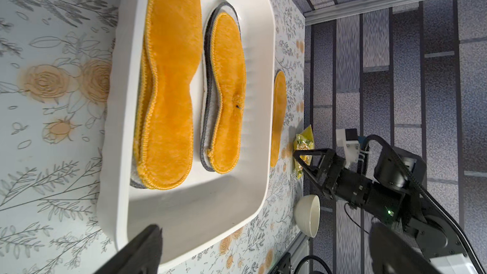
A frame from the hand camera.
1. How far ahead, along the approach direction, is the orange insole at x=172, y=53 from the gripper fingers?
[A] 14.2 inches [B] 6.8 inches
[B] 6.8 inches
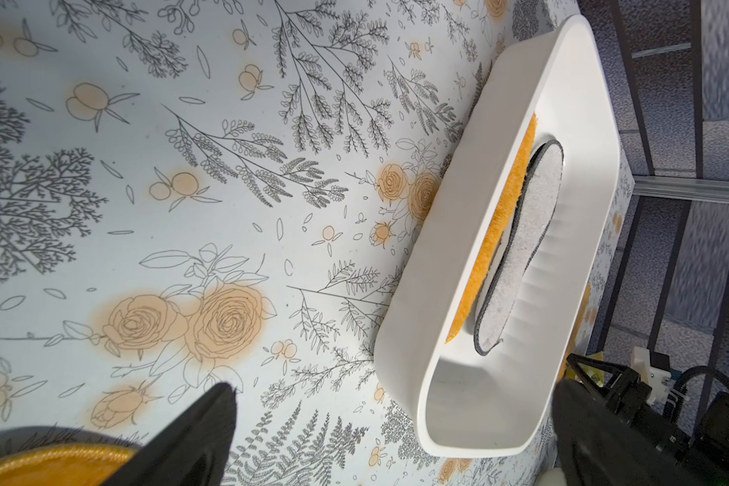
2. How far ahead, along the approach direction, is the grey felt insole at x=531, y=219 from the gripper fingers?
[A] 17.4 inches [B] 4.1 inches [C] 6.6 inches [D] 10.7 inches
[D] 10.7 inches
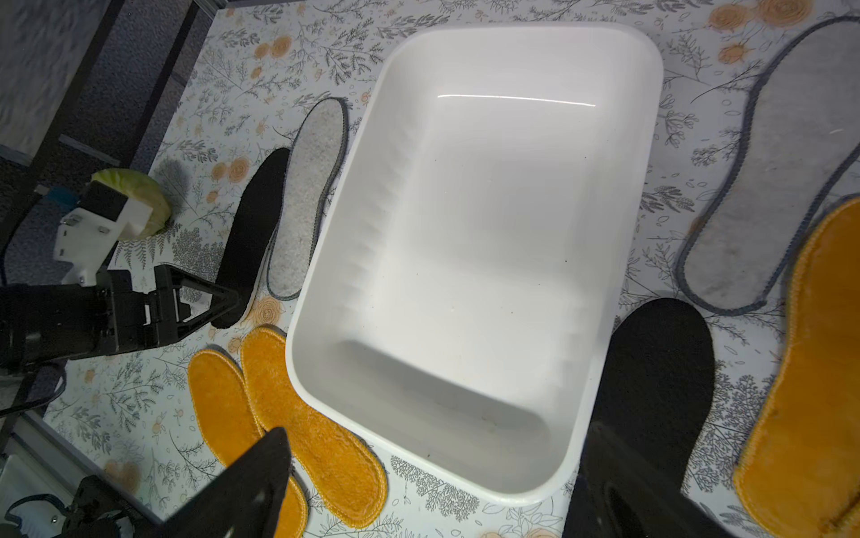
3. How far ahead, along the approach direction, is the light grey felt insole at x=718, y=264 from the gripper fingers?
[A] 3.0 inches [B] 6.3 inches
[B] 6.3 inches
